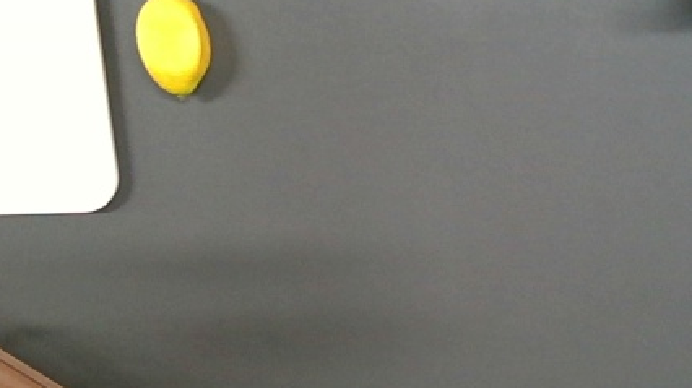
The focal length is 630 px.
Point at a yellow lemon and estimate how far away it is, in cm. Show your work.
Location: (173, 36)
Endpoints: (139, 55), (207, 33)
Size in the image = √((207 - 139)² + (55 - 33)²) = 71 px
True size ≈ 5.9 cm
Depth = focal length × true size / size in the image = 630 × 5.9 / 71 = 52.4 cm
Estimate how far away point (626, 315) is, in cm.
60.8
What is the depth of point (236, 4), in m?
0.548
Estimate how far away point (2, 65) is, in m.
0.559
